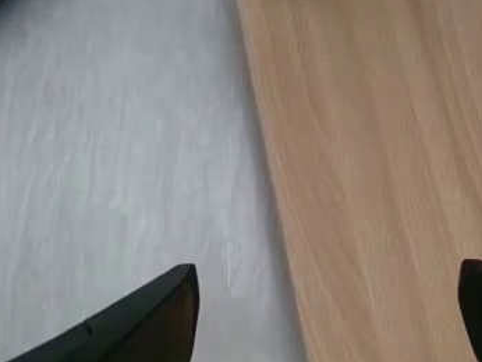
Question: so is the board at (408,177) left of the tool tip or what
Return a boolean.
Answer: False

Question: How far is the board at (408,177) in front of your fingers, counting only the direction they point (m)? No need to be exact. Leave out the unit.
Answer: 0.21

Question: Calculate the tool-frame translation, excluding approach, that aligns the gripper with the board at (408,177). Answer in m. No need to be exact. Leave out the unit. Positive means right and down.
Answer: (0.07, 0.03)

